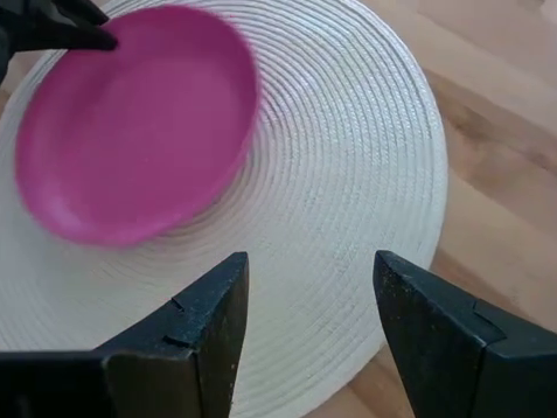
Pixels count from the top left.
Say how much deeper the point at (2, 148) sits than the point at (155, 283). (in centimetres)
approximately 6.8 centimeters

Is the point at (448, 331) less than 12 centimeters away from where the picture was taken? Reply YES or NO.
YES

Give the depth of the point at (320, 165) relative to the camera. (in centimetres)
approximately 26.4 centimeters

